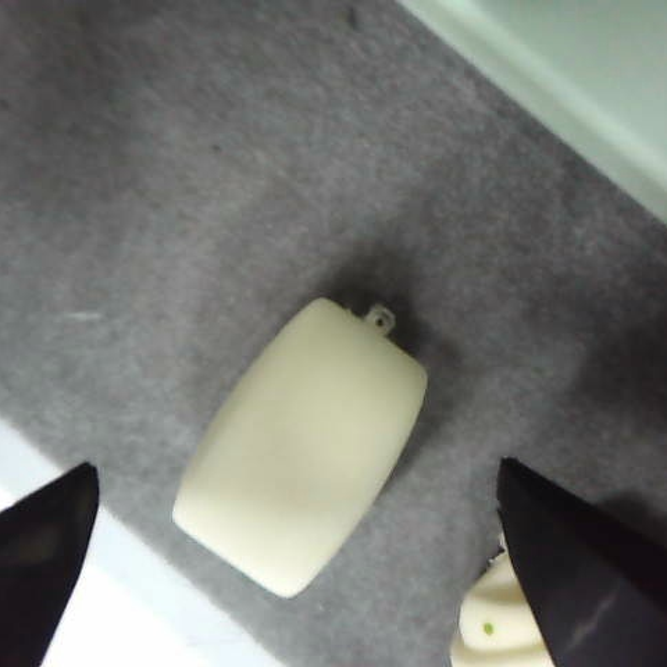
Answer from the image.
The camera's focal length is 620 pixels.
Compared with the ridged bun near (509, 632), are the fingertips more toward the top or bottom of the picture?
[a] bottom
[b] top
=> [b]
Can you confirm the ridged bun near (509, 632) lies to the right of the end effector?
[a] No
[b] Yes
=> [b]
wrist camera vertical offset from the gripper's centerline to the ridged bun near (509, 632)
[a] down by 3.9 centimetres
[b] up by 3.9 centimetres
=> [a]
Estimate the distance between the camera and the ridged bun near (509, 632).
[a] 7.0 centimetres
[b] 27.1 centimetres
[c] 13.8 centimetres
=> [c]
